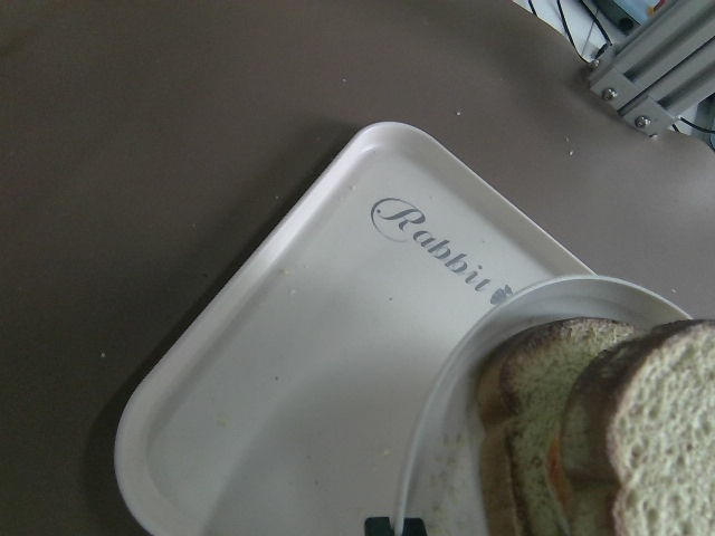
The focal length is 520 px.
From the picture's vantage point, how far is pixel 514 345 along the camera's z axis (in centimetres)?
18.2

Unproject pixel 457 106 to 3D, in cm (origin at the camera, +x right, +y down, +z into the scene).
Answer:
(6.4, -10.5, 33.3)

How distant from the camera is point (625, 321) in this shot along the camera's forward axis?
21.3cm

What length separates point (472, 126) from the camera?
33.1cm

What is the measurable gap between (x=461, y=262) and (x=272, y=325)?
114 millimetres

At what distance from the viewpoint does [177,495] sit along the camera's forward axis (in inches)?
7.44

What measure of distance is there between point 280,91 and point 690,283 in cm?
30.6

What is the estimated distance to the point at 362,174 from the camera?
27.9 centimetres

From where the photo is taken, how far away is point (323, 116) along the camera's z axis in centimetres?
28.6

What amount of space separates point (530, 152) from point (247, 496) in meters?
0.270

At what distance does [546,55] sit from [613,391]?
1.092 feet

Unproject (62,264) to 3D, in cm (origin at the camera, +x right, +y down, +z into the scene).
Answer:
(-11.7, -0.3, 20.6)

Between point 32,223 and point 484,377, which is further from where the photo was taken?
point 32,223

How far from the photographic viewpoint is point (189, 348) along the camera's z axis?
203 mm

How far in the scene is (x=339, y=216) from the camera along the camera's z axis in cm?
26.3

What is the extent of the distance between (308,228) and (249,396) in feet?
0.281

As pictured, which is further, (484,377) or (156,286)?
(156,286)

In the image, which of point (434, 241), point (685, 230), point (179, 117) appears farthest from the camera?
point (685, 230)

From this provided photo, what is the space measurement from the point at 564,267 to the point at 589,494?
0.660 feet

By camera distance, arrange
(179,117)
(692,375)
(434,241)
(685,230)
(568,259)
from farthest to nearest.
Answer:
(685,230), (568,259), (434,241), (179,117), (692,375)

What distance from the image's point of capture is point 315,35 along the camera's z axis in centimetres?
30.6

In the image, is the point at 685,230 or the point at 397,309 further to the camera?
the point at 685,230

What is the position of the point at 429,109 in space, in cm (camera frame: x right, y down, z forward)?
(4.4, -10.0, 32.1)
